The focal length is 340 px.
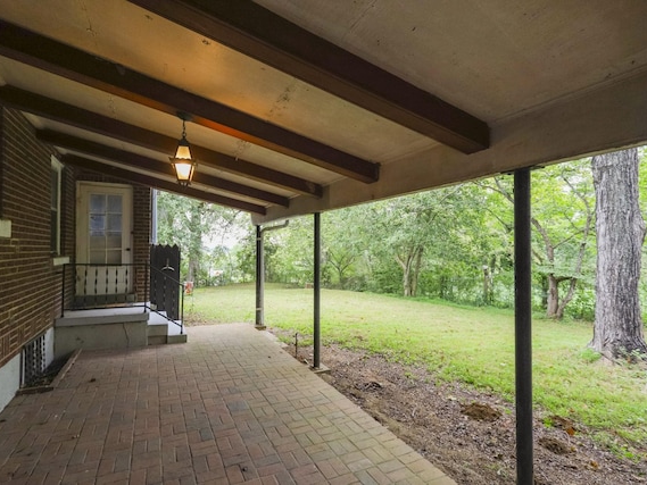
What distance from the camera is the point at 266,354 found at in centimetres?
542

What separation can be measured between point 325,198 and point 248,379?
8.70 ft

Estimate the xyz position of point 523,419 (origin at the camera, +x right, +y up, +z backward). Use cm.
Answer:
(130, -115, -226)

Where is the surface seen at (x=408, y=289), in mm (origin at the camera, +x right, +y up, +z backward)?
(3664, -2011, -14824)

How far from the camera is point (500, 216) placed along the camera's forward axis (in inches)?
442

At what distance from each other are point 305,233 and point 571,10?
16.1m

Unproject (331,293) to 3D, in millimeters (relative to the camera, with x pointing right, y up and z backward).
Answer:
(329, -2186, -14586)

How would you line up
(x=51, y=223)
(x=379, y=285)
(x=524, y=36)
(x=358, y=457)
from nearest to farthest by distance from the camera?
(x=524, y=36), (x=358, y=457), (x=51, y=223), (x=379, y=285)

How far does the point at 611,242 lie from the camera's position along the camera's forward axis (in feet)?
19.6

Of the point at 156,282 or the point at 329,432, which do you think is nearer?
the point at 329,432

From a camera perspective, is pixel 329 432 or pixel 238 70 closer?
pixel 238 70

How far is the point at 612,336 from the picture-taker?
18.8ft

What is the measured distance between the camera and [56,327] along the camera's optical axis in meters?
5.13

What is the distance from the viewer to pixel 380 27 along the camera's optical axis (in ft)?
5.47

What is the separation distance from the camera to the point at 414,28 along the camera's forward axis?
1629 mm

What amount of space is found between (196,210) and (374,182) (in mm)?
12292

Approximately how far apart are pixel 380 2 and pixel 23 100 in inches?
150

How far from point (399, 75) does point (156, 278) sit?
708 cm

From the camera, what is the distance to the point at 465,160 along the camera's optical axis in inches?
103

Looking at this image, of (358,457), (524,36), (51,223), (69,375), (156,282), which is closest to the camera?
(524,36)

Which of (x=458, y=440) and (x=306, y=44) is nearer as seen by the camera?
(x=306, y=44)

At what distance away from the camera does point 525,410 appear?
2.25m

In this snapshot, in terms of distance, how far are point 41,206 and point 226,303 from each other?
7.19m
